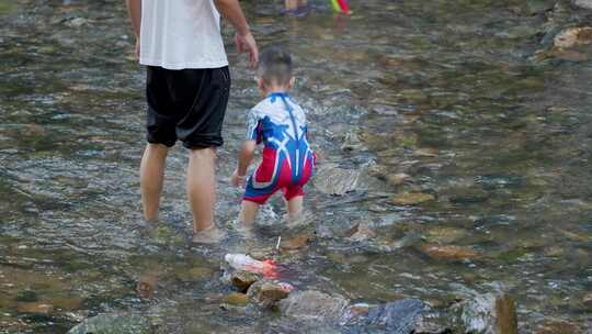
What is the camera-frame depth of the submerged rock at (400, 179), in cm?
1071.8
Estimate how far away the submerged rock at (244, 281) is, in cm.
796.6
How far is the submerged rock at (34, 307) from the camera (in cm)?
756.1
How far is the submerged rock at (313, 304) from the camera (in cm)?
758.1
